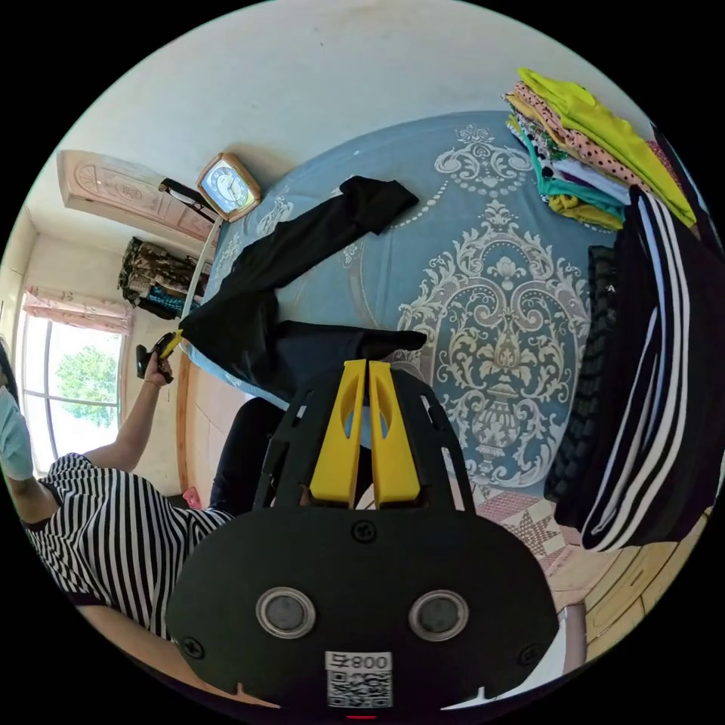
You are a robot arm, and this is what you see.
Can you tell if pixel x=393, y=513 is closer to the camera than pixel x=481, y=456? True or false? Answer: True
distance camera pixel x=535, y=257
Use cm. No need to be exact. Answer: Depth: 23 cm.
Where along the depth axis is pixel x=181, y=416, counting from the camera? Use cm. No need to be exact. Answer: I'd say 239 cm.
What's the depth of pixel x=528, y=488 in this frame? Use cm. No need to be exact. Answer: I'd estimate 21 cm.
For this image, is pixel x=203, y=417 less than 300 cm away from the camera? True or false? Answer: True
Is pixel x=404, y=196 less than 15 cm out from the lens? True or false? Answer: False
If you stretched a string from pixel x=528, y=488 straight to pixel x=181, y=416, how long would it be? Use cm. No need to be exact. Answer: Roughly 367 cm.
